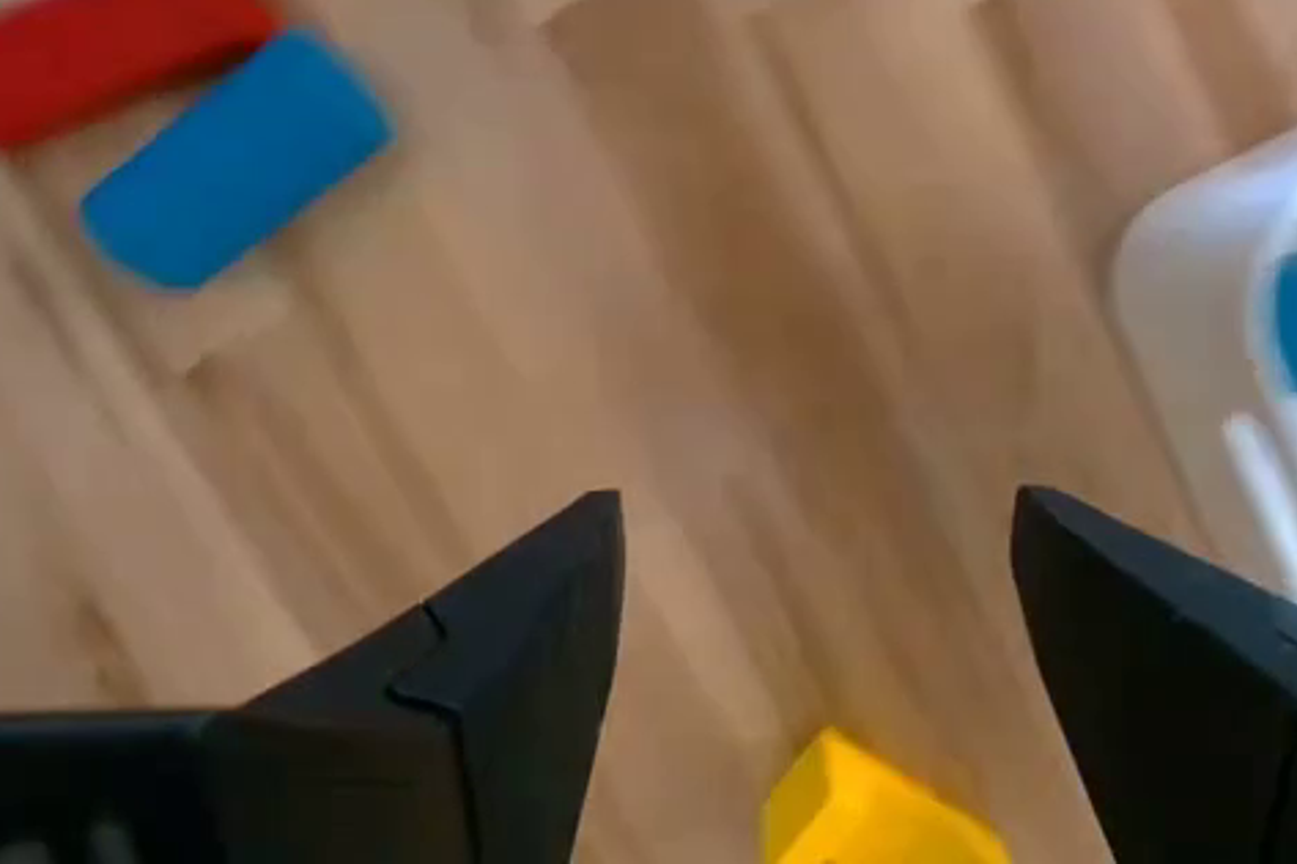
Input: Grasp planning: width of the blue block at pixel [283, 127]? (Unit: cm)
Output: about 3.1 cm
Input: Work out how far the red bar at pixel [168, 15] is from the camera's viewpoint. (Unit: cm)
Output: about 19.7 cm
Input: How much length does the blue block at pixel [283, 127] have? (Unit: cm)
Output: about 6.7 cm
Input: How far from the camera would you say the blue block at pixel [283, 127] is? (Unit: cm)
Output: about 18.9 cm
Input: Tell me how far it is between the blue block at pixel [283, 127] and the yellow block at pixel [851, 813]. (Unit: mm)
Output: about 206 mm
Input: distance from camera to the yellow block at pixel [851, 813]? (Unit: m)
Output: about 0.217 m
